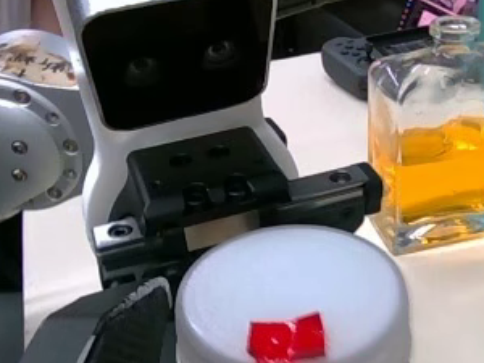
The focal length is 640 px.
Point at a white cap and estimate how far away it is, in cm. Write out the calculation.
Position in the image: (283, 273)
Endpoints: (178, 342), (410, 342)
Apparent span = 410 − 178 = 232 px
Real span ≈ 3.6 cm
Distance = focal length × real span ÷ apparent span = 640 × 3.6 ÷ 232 = 9.9 cm
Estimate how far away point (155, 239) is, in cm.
14.9
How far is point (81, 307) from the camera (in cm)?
8.3
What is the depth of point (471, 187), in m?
0.405
